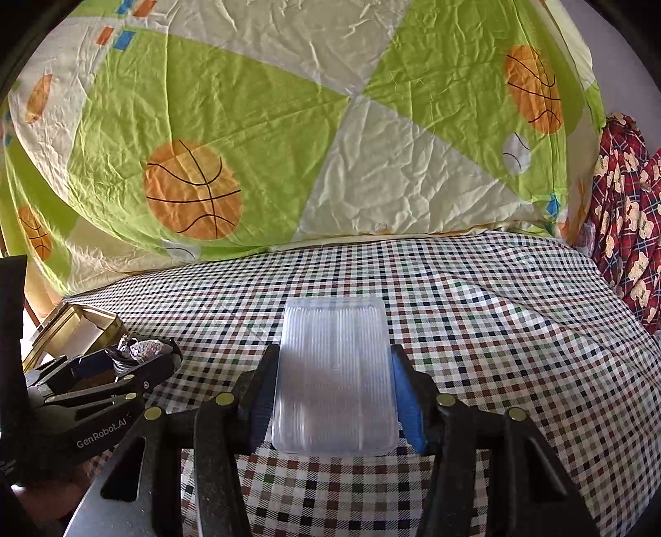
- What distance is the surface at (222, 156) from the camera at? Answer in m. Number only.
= 0.274
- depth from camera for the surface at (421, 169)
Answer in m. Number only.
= 0.299
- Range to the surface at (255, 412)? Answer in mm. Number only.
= 74
